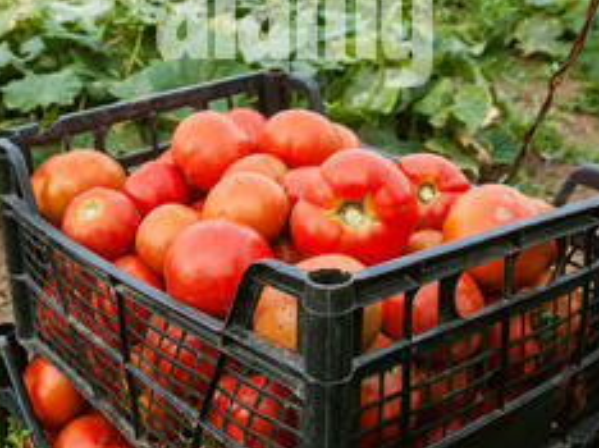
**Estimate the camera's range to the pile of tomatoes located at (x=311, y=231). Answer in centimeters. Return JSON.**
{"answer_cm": 109.9}

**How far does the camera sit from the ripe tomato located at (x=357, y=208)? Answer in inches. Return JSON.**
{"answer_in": 43.1}

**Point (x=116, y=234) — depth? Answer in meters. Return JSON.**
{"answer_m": 1.195}

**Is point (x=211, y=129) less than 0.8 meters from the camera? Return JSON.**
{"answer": false}

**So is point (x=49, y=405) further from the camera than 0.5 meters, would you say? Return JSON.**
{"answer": true}

